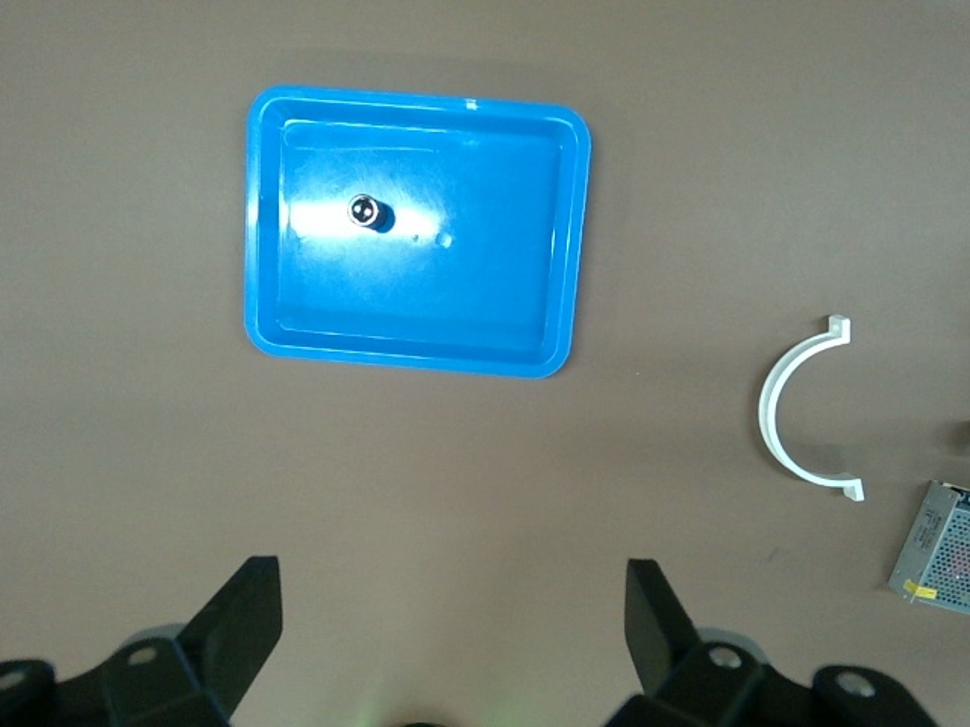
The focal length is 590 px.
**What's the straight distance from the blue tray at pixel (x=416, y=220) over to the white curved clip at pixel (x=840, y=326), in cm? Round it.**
44 cm

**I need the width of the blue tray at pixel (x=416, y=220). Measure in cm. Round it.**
33 cm

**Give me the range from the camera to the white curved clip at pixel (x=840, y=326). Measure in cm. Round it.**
58 cm

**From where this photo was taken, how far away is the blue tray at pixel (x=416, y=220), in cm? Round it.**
60 cm

